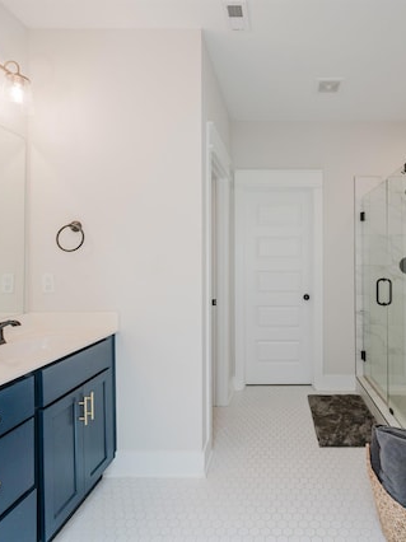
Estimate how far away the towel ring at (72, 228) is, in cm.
202.9
